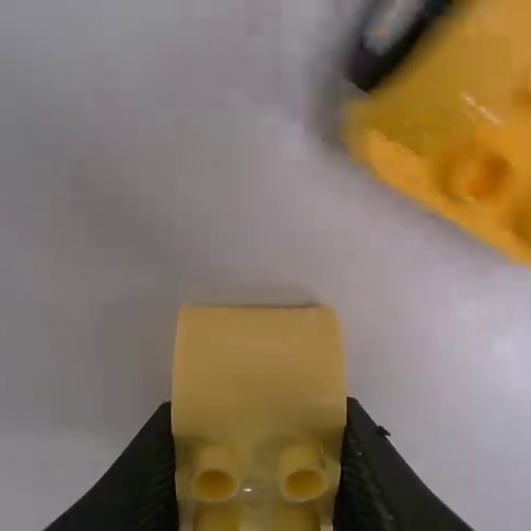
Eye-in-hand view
Operator: After releasing the small yellow block at (257, 376), which way in the camera image should the wrist move to get to the dark wheel at (395, 40), left or right?
Robot: right
Operator: If you listed the objects in the order a Hebrew reader scans a line, which comes last, the dark wheel at (395, 40) or the small yellow block at (257, 376)?
Robot: the small yellow block
Operator: With y measured upward from the image's bottom edge, which of the dark wheel at (395, 40) or the small yellow block at (257, 376) comes first when sorting by y descending?
Robot: the dark wheel
